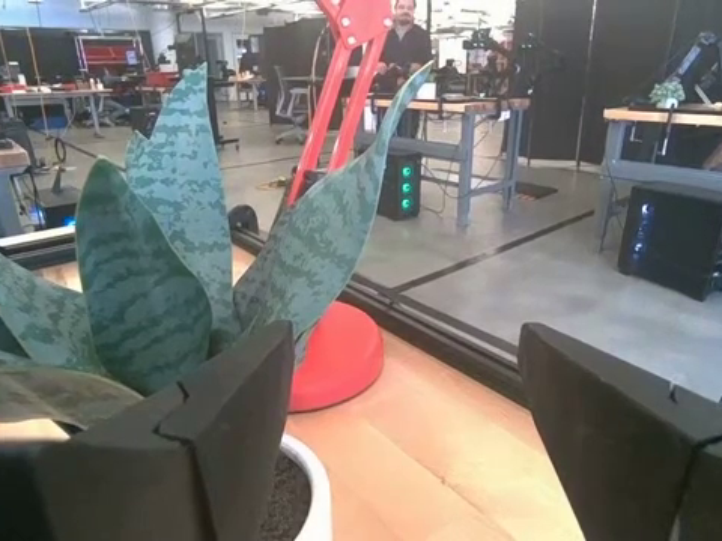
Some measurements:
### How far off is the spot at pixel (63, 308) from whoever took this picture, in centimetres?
About 16.4 centimetres.

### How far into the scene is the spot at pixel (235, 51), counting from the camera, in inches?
About 177.5 inches.

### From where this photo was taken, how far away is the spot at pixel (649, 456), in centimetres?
About 6.5 centimetres.

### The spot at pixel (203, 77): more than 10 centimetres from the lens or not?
Yes.

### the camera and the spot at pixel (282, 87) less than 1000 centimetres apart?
Yes.

